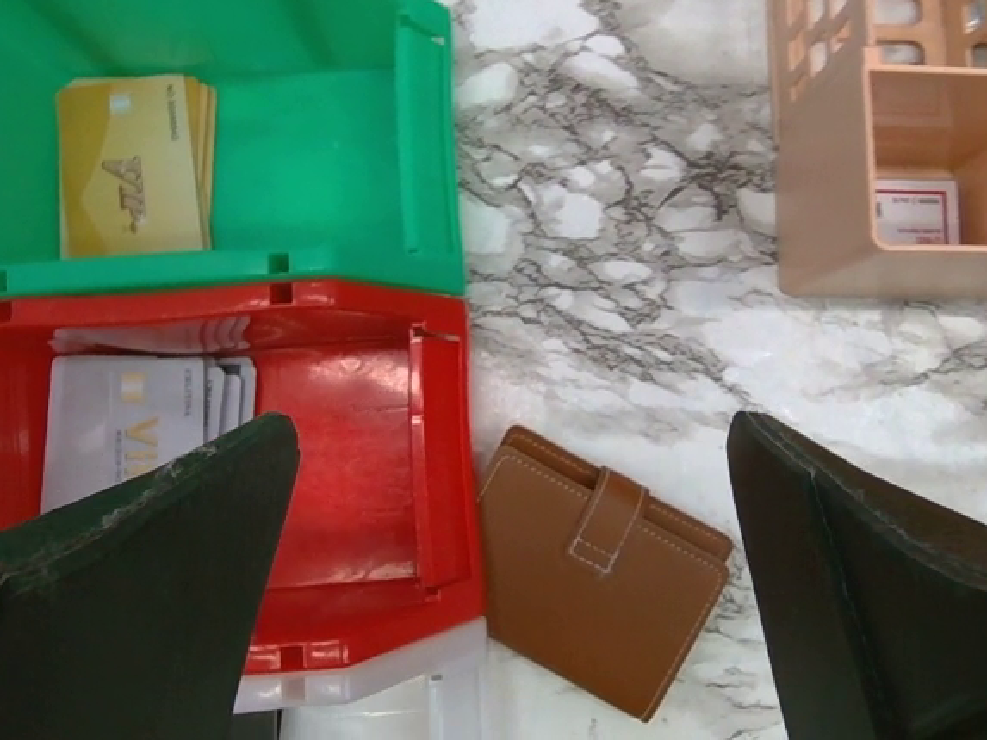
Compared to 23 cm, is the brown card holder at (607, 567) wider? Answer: No.
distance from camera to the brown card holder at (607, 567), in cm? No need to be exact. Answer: Approx. 29 cm.
